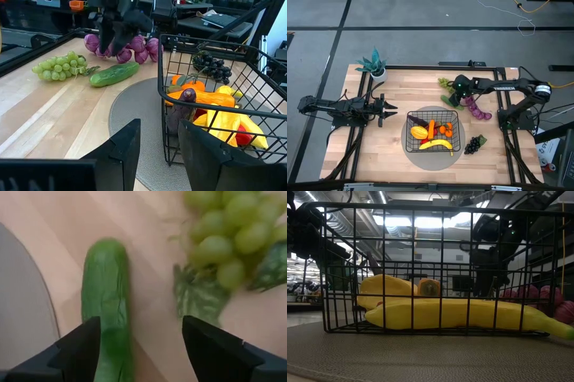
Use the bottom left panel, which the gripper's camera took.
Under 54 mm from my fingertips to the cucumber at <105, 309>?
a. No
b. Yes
b
